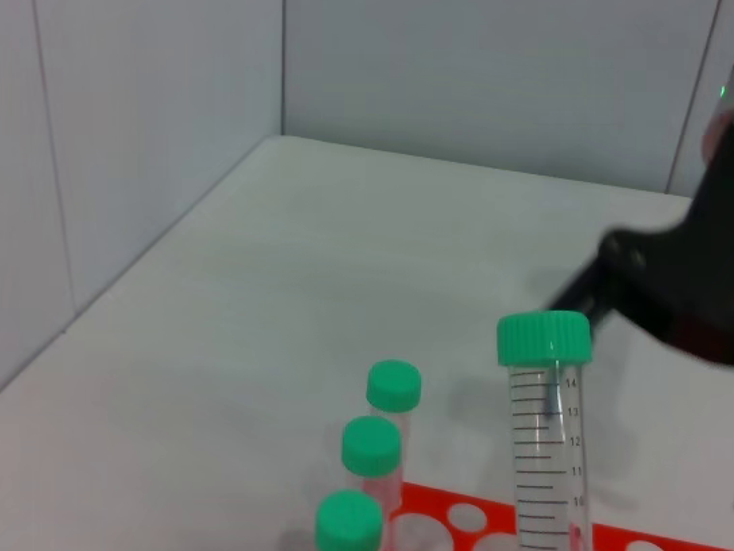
### i need the depth for the spot at pixel column 252, row 393
~471 millimeters.

### How far is it from the spot at pixel column 101, row 399 over to the spot at pixel column 490, row 247?
~324 millimeters.

### Let me know the depth of the spot at pixel column 493, row 176.
~767 millimeters.

### How far are the spot at pixel column 628, row 420 and the spot at pixel column 629, row 490 from each other?
~59 millimeters.

### Which lies at a shorter distance from the camera: the spot at pixel column 490, row 247 or the spot at pixel column 629, row 490?
The spot at pixel column 629, row 490.

